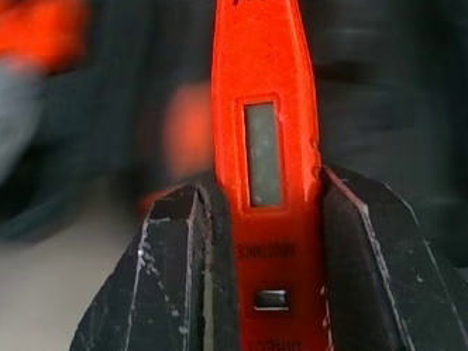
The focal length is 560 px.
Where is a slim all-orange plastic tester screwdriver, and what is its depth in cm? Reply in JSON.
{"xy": [257, 112], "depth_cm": 9.5}
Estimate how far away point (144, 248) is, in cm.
7.1
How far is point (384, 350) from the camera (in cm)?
6.1
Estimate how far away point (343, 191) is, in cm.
8.4
